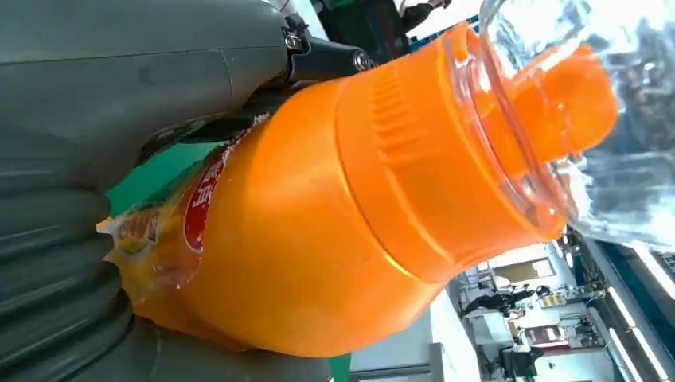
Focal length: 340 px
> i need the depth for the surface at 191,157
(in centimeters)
48.8 cm
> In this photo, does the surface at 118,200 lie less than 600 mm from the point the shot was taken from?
Yes
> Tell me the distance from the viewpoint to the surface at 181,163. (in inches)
18.4 in
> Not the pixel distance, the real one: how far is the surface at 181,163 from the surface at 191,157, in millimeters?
23 mm
